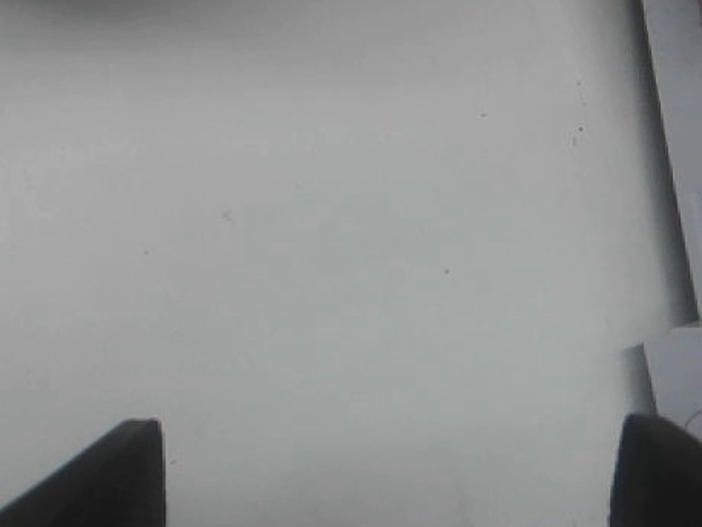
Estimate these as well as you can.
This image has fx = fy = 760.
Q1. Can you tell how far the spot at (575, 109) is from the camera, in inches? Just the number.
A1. 13

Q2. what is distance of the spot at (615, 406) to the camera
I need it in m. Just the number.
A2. 0.33

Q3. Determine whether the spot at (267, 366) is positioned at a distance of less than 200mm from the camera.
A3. nope

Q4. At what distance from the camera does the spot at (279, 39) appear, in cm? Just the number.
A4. 28

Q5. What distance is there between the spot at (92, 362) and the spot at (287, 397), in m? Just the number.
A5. 0.06

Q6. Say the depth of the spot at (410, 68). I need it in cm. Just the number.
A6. 31

